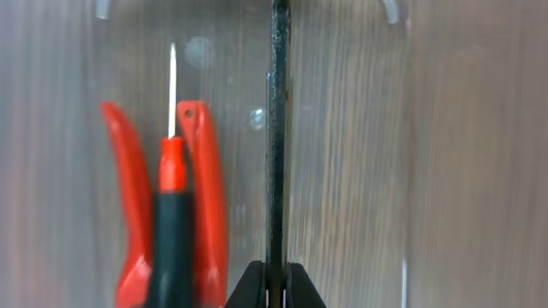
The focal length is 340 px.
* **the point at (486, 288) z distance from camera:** 7.8 inches
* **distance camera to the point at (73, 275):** 6.6 inches
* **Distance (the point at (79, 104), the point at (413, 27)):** 6.8 inches
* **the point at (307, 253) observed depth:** 7.2 inches
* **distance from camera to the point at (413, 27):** 7.0 inches
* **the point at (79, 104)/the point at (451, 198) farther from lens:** The point at (451, 198)
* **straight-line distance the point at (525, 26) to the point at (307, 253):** 6.9 inches
